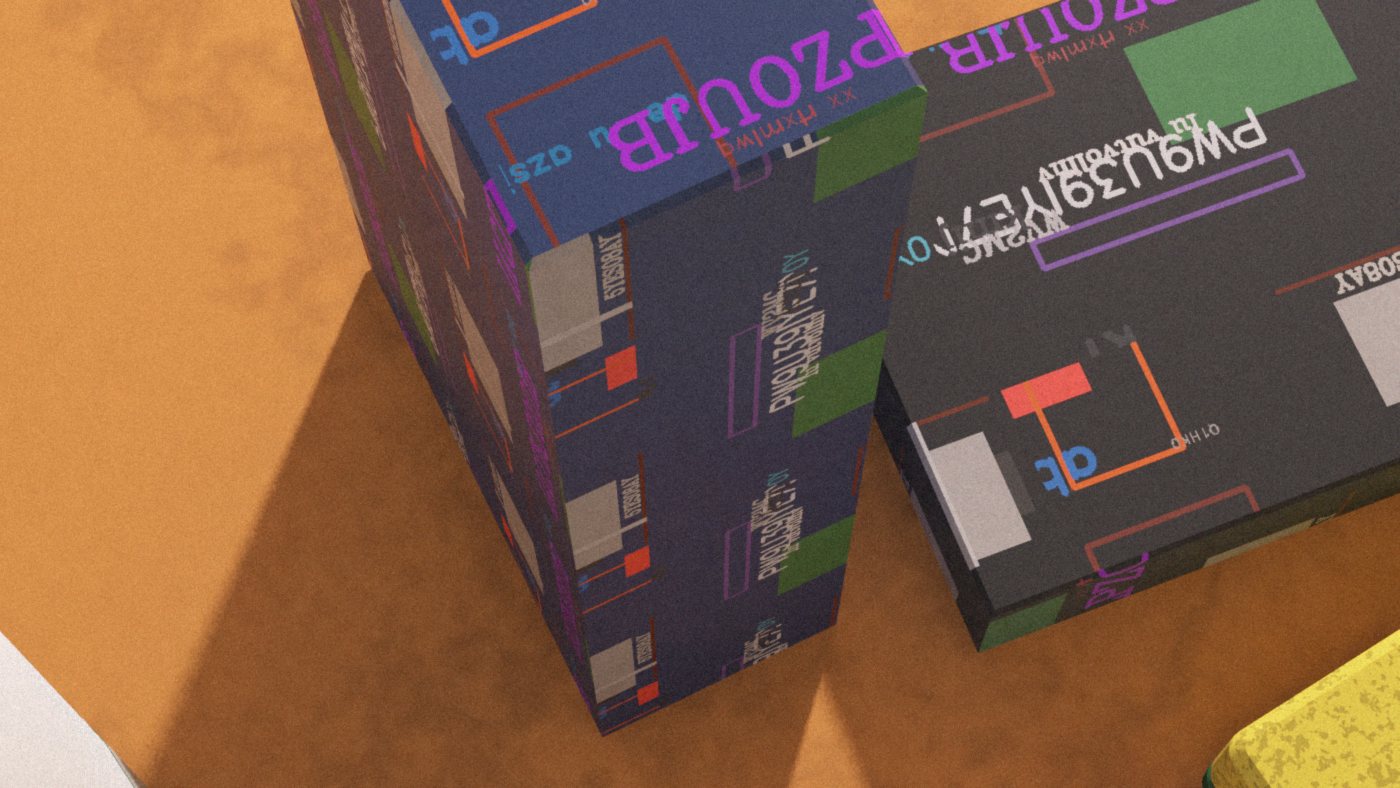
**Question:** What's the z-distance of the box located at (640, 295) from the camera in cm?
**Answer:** Roughly 24.1 cm

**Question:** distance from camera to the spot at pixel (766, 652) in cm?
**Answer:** Roughly 38.8 cm

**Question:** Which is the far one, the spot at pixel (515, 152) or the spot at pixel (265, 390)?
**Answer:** The spot at pixel (265, 390)

